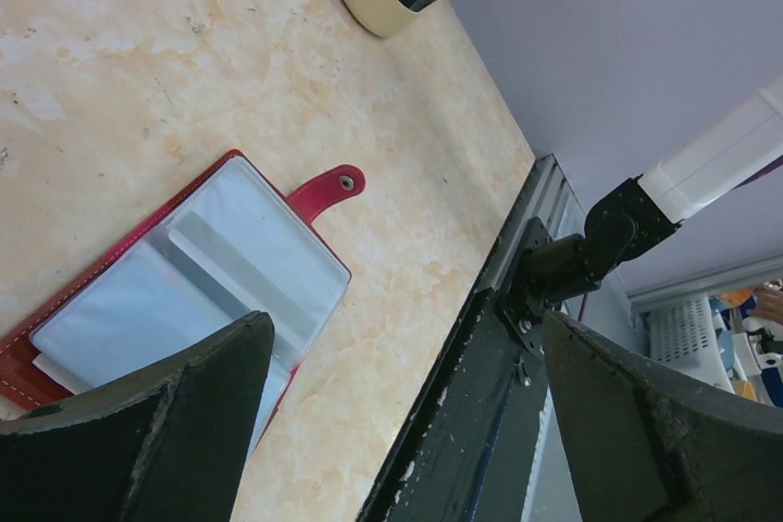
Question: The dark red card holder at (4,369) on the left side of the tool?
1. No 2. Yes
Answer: 2

